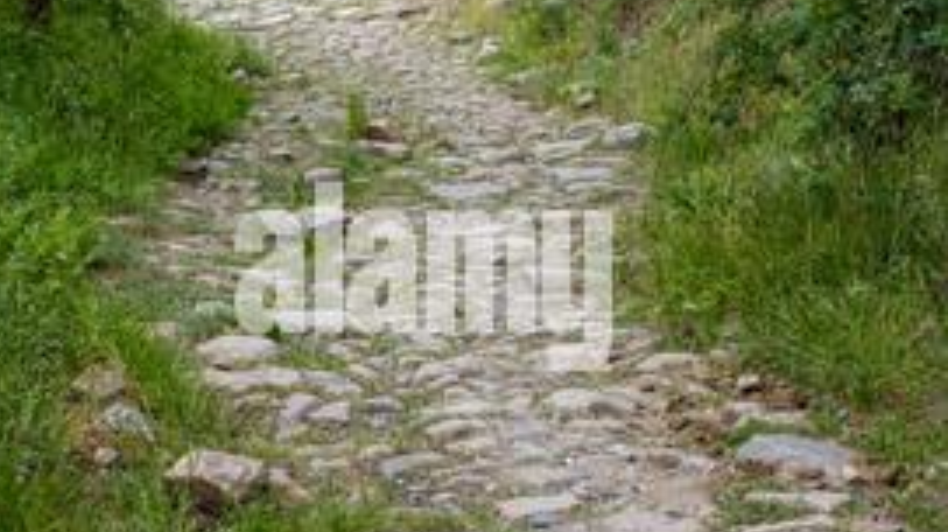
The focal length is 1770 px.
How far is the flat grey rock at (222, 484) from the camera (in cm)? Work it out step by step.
Edges: (166, 470), (263, 490)
True size ≈ 25.8 cm
Apparent size = sqrt((263 - 166)^2 + (490 - 470)^2) = 99 px
Depth = focal length * true size / apparent size = 1770 * 25.8 / 99 = 461.3 cm
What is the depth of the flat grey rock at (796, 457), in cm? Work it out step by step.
Edges: (738, 447), (857, 468)
True size ≈ 34.1 cm
Apparent size = sqrt((857 - 738)^2 + (468 - 447)^2) = 121 px
Depth = focal length * true size / apparent size = 1770 * 34.1 / 121 = 498.8 cm
